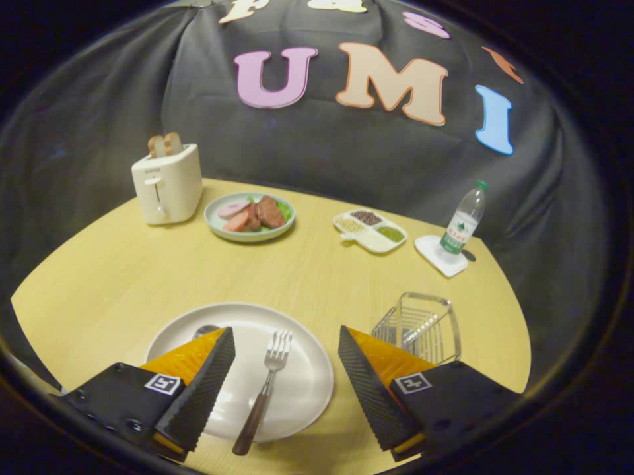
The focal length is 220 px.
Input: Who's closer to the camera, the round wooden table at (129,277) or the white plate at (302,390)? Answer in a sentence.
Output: The white plate sits closer.
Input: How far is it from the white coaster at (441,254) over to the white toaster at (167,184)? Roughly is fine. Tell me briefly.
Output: Roughly 0.64 m.
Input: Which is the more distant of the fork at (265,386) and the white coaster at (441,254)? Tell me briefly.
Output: Farther: the white coaster
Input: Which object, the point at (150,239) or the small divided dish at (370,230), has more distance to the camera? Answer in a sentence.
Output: The small divided dish at (370,230), it's more distant.
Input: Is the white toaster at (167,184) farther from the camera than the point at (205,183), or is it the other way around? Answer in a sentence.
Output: I think the point at (205,183).
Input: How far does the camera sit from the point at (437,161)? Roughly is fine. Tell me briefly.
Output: Depth: 0.56 m.
